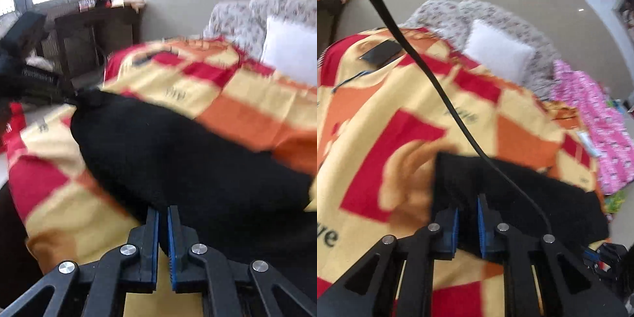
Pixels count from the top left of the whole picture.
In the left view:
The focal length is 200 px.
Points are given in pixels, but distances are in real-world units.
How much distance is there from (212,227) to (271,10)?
107.8 centimetres

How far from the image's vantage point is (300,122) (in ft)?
0.88

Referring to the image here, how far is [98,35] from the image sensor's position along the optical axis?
6.985 ft

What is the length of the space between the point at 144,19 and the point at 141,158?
6.424ft

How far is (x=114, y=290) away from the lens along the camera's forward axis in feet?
0.17

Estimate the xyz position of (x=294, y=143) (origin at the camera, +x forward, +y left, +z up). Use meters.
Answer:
(0.234, -0.191, 0.022)

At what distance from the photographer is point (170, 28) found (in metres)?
1.46

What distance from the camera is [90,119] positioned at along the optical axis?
22.4cm

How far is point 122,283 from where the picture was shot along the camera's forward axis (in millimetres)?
63

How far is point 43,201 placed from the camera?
203 millimetres

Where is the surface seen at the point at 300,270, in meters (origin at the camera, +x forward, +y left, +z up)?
(0.111, -0.114, -0.090)

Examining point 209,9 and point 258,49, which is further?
point 209,9

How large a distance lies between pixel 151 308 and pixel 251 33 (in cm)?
109.6

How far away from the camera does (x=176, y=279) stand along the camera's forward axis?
6.4cm

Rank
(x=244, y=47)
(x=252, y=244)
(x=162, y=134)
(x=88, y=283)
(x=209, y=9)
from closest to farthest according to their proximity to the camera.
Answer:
(x=88, y=283) < (x=252, y=244) < (x=162, y=134) < (x=244, y=47) < (x=209, y=9)

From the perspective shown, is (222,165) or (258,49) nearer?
(222,165)

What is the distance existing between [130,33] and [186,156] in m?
2.01

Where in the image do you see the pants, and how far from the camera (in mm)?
(173, 156), 204 mm
